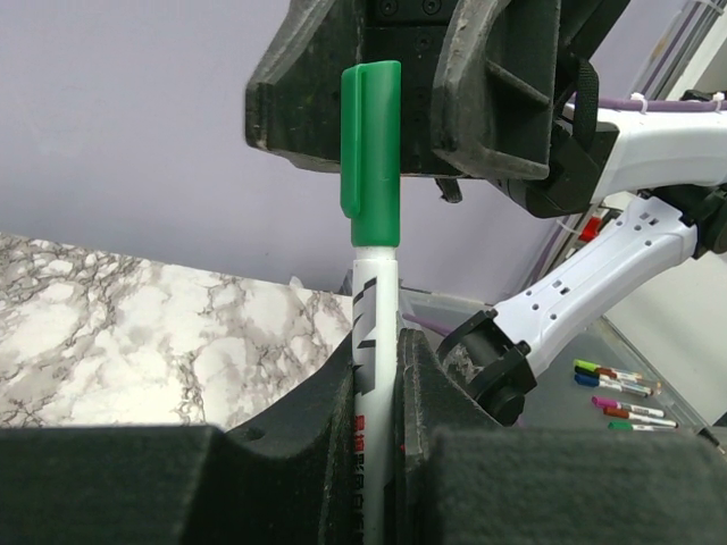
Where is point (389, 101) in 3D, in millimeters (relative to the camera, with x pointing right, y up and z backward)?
(6, 37, -107)

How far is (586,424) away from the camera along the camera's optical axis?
0.63 m

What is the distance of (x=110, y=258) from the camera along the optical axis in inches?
22.72

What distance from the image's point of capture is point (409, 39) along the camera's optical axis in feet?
0.55

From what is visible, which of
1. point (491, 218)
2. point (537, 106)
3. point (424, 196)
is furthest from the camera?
point (491, 218)

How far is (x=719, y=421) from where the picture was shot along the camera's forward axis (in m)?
1.84

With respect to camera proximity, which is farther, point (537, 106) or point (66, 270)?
point (66, 270)

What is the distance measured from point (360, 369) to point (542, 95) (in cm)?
10.1

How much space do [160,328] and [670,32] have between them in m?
0.72

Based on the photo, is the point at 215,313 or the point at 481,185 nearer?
the point at 215,313

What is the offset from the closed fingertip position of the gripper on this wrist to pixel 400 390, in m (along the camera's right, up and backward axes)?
(0.001, -0.004, 0.049)

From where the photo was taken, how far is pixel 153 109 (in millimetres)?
560

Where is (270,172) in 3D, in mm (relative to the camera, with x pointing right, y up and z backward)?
(-113, 125, -625)

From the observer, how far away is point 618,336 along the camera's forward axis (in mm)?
926

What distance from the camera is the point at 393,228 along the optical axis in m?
0.11

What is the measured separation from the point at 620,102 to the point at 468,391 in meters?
0.26

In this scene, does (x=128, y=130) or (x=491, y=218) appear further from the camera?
(x=491, y=218)

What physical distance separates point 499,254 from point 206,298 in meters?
0.46

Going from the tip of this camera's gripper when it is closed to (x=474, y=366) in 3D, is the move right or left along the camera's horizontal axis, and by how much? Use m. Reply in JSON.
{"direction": "right", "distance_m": 0.092}

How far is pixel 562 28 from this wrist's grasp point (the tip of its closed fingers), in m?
0.18

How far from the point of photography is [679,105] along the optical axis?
1.208ft

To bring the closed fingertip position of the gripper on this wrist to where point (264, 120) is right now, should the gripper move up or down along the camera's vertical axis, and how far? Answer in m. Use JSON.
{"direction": "up", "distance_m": 0.051}

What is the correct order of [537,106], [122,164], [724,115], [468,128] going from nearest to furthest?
[468,128], [537,106], [724,115], [122,164]

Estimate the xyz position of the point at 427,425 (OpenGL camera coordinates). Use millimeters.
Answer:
(10, -24, -77)

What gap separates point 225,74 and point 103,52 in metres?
0.12

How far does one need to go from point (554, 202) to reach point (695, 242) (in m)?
0.23

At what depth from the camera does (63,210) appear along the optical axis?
59.3 centimetres
